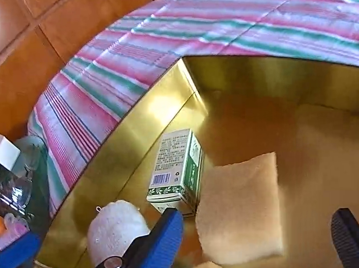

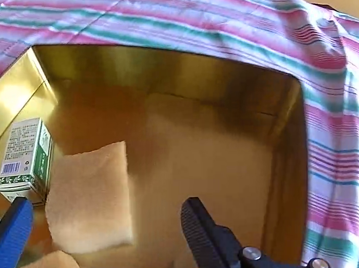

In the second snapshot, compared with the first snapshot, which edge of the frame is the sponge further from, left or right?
Right.
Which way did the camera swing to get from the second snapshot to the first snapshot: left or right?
Left.
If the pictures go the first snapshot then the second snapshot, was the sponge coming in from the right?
Yes.
